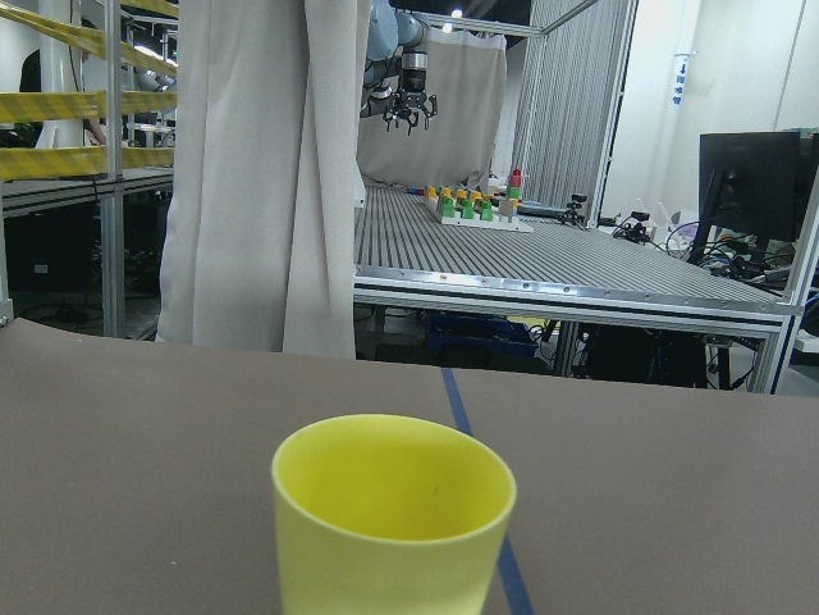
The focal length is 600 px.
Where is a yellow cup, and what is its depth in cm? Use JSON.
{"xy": [393, 505], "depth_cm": 22.8}
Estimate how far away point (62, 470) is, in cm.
31.7
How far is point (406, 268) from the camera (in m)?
1.110
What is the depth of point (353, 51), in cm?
94.3
